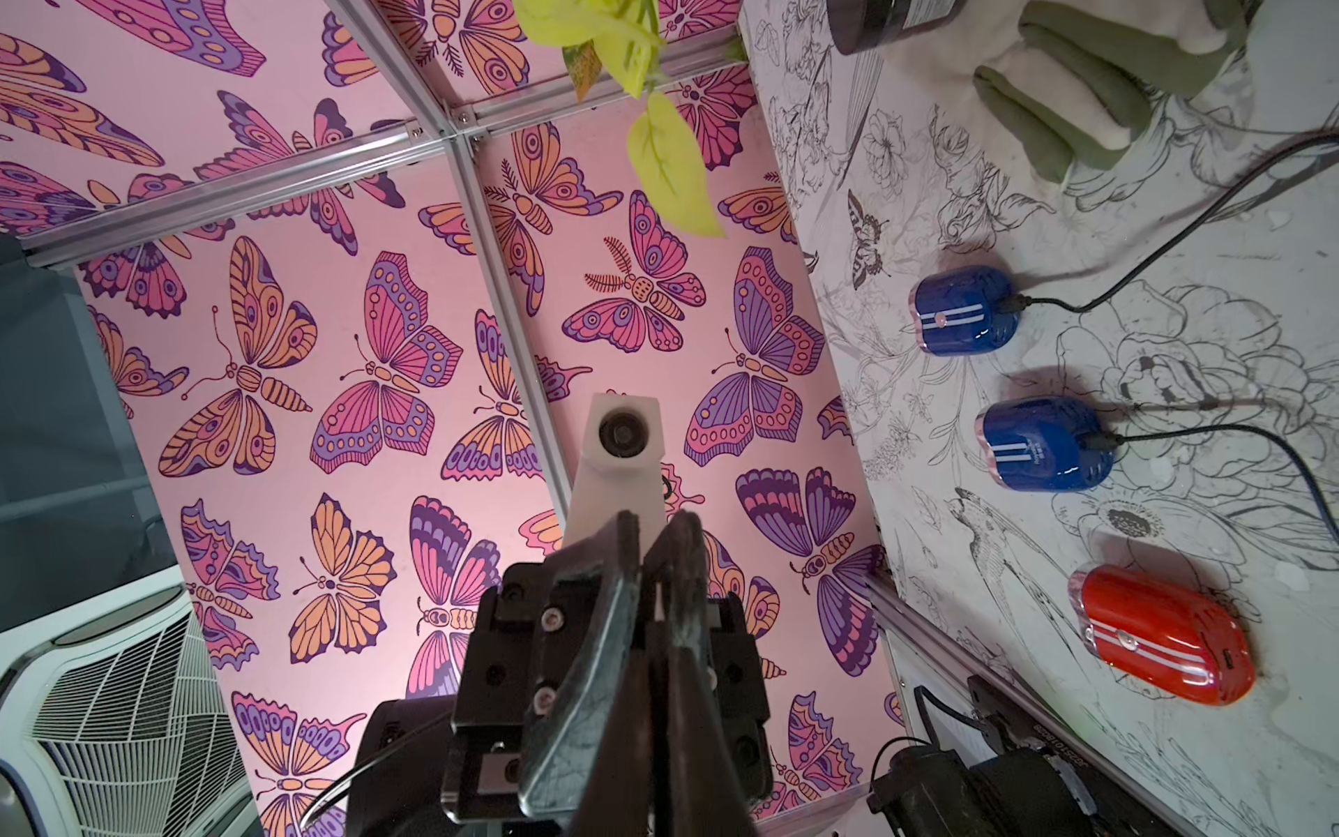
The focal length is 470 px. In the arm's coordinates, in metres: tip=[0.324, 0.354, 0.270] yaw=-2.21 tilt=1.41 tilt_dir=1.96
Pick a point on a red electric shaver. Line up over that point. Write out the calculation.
Red electric shaver: pixel (1163, 634)
Going straight down, the gripper lands: right of the picture
Offset right in the picture ≈ 0.111 m (as if seen from straight overhead; perspective puts the point's pixel left of the landing spot)
Offset up in the picture ≈ -0.148 m
Picture right, in the arm's axes = (cos(yaw), sin(yaw)) = (cos(-2.21), sin(-2.21)) = (-0.597, -0.803)
Picture up, in the arm's axes = (-sin(yaw), cos(yaw)) = (0.803, -0.597)
Move = offset right × picture right + offset up × picture up = 0.111 × (-0.597, -0.803) + (-0.148) × (0.803, -0.597) = (-0.185, -0.001) m
Goal = tip + move = (0.324, 0.354) + (-0.185, -0.001) = (0.139, 0.353) m
Distance to move = √((-0.185)² + (-0.001)²) = 0.185 m
Lined up before the move (within 0.02 m)? 0.185 ≥ 0.02, so no
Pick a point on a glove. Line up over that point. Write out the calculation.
Glove: pixel (1086, 86)
Going straight down, the gripper lands: right of the picture
Offset right in the picture ≈ -0.135 m
Offset up in the picture ≈ -0.100 m
Picture right, in the arm's axes = (cos(yaw), sin(yaw)) = (cos(-2.21), sin(-2.21)) = (-0.597, -0.803)
Picture up, in the arm's axes = (-sin(yaw), cos(yaw)) = (0.803, -0.597)
Move = offset right × picture right + offset up × picture up = -0.135 × (-0.597, -0.803) + (-0.100) × (0.803, -0.597) = (0.000, 0.168) m
Goal = tip + move = (0.324, 0.354) + (0.000, 0.168) = (0.324, 0.522) m
Distance to move = √(0.000² + 0.168²) = 0.168 m
Lined up before the move (within 0.02 m)? 0.168 ≥ 0.02, so no
